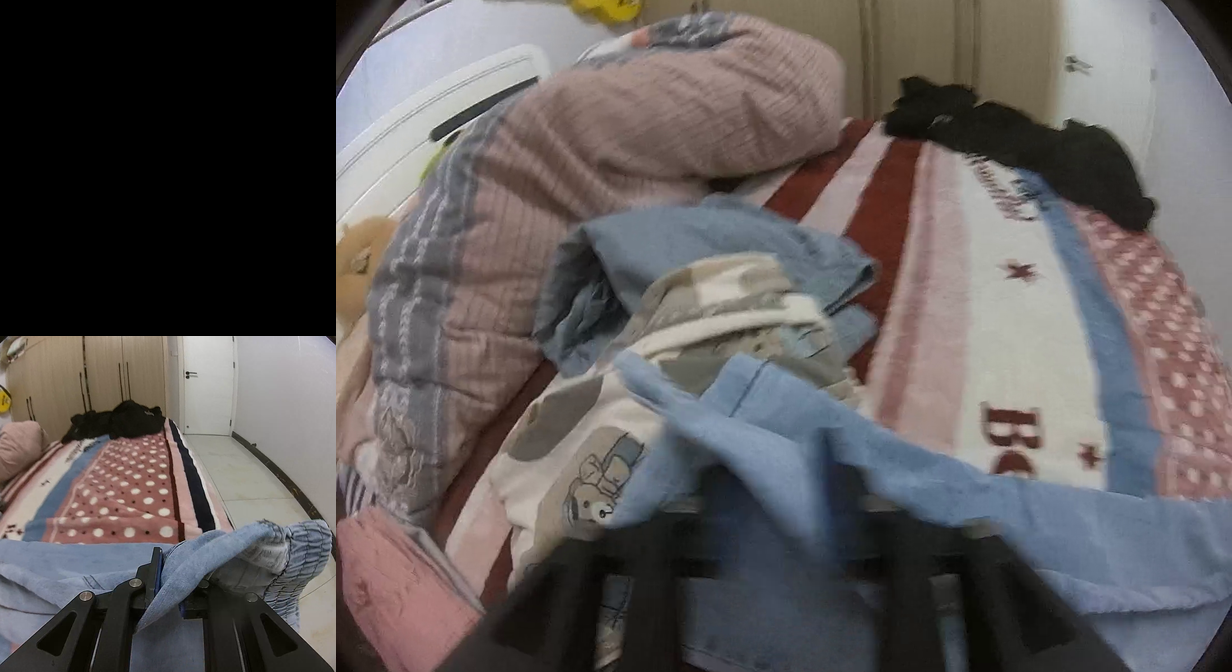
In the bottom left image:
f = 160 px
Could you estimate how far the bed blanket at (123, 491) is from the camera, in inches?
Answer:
about 13.1in
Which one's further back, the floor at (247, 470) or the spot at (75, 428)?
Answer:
the floor at (247, 470)
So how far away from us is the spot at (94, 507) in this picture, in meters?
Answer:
about 0.298m
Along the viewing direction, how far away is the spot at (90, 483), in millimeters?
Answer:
about 372mm
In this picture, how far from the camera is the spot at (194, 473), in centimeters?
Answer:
about 39.1cm
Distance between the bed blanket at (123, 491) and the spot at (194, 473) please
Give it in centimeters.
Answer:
about 17.8cm
